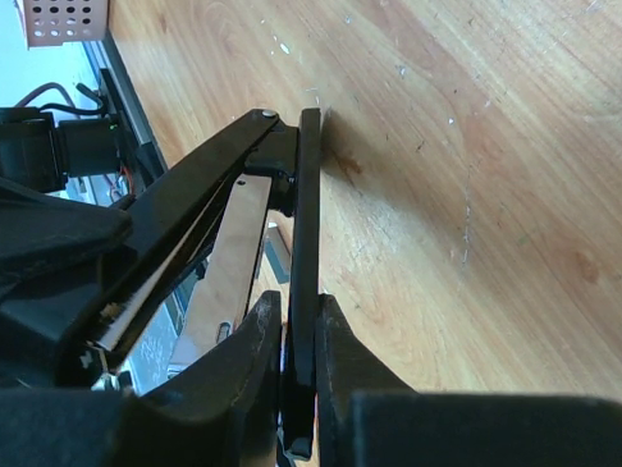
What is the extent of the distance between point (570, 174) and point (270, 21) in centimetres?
17.9

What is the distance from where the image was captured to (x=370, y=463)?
0.031 metres

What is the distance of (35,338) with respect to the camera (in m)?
0.123

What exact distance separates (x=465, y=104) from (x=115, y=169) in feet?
1.588

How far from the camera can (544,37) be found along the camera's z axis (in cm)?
13.4

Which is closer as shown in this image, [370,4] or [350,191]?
[370,4]

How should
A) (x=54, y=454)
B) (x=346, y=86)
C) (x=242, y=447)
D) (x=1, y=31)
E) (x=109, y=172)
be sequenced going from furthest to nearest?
(x=1, y=31), (x=109, y=172), (x=346, y=86), (x=242, y=447), (x=54, y=454)

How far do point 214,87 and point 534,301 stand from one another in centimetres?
25.5

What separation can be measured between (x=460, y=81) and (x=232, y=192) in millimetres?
87

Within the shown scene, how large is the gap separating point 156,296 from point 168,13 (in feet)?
1.013

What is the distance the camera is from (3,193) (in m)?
0.146

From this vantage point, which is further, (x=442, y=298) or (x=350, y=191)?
(x=350, y=191)

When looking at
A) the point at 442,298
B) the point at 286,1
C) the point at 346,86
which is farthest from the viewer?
the point at 286,1

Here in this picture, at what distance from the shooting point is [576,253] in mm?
136

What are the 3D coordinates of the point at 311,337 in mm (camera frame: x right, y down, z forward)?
(0, 26, 126)

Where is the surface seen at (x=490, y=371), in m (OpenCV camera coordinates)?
(0.063, 0.048, 0.171)

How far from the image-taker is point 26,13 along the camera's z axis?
50.6 cm

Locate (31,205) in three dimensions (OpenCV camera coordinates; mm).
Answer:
(-81, -8, 145)

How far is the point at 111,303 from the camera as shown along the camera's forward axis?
13.7 centimetres

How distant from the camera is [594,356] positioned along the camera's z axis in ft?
0.450

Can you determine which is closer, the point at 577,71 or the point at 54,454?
the point at 54,454

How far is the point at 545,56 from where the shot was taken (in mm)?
134

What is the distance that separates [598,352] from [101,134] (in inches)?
20.67
